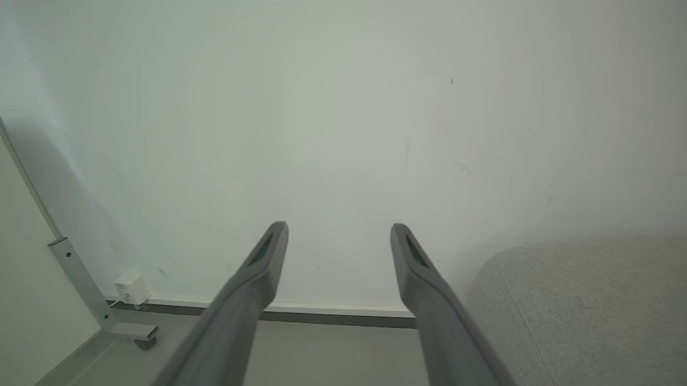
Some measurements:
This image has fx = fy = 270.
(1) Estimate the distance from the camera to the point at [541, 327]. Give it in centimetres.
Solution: 28.5 centimeters
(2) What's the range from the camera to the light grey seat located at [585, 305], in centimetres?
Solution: 27.9 centimeters
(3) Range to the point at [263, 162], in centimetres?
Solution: 60.3 centimeters
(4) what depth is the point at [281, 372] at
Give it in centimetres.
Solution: 64.9 centimeters
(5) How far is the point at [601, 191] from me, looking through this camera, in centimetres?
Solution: 47.6 centimeters
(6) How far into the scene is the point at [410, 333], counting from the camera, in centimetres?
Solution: 69.3 centimeters
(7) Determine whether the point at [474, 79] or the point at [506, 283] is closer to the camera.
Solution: the point at [506, 283]
